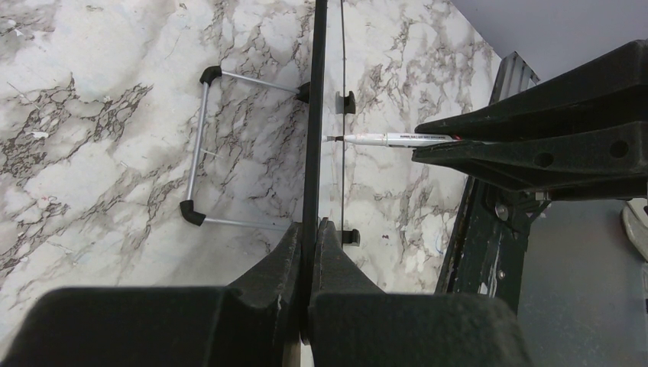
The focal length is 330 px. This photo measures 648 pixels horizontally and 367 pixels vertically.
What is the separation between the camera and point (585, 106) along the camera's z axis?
167 millimetres

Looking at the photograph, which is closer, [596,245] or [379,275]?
[379,275]

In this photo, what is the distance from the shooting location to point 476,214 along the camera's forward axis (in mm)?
473

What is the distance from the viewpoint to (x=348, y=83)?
1.394ft

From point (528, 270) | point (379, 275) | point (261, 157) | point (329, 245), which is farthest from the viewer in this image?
point (528, 270)

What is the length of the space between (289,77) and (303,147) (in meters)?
0.085

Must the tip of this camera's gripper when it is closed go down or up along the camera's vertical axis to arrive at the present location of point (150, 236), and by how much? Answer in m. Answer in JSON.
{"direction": "down", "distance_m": 0.021}

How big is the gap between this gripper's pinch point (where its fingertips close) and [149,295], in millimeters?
115

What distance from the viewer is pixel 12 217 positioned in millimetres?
223

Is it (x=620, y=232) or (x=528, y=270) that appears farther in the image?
(x=620, y=232)

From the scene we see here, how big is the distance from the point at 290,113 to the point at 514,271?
1.309 ft

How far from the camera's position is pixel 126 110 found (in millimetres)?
278

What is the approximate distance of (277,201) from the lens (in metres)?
0.326

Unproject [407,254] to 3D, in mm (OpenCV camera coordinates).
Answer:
(96, 80, 396)

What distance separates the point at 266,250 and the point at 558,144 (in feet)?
0.780

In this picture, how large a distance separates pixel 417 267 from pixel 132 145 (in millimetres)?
326

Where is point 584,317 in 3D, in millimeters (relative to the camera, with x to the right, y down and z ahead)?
(436, 220, 552)

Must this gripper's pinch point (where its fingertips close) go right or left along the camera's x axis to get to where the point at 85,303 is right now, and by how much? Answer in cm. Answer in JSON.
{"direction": "left", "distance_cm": 1.8}

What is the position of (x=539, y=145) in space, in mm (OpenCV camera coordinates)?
(115, -23, 177)

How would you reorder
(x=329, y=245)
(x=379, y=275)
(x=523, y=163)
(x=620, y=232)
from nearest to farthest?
1. (x=329, y=245)
2. (x=523, y=163)
3. (x=379, y=275)
4. (x=620, y=232)

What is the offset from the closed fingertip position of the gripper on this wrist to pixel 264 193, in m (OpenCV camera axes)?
(-0.054, -0.012, 0.172)

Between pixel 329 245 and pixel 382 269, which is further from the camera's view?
pixel 382 269

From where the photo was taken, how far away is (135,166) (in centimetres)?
27.0

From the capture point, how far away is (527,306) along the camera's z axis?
18.89 inches

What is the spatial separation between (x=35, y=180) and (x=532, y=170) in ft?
1.114

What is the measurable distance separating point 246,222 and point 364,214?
141mm

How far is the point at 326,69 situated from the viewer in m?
0.154
